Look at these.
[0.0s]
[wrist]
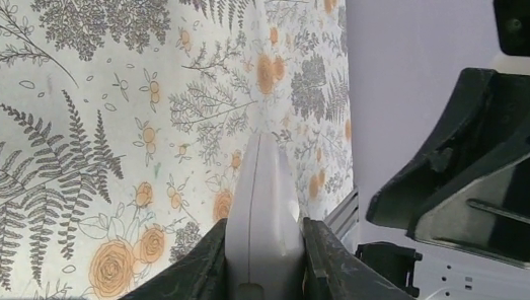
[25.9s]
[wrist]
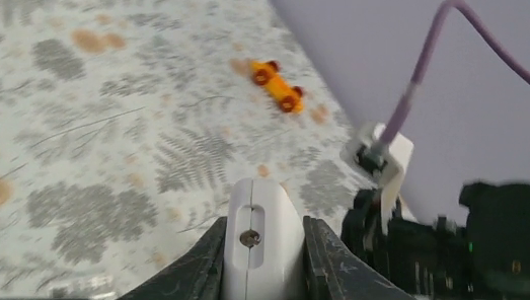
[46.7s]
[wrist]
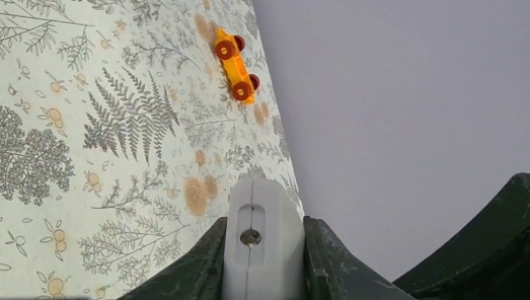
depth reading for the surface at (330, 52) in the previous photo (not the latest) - 95 centimeters
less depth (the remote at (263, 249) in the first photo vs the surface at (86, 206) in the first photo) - the remote at (263, 249) in the first photo
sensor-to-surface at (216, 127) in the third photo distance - 60 centimeters
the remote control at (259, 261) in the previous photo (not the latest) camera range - 10 centimeters
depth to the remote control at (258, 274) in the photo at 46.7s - 10 centimeters
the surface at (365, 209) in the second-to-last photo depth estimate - 33 centimeters
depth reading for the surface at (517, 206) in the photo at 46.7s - 15 centimeters
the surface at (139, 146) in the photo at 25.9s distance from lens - 53 centimeters
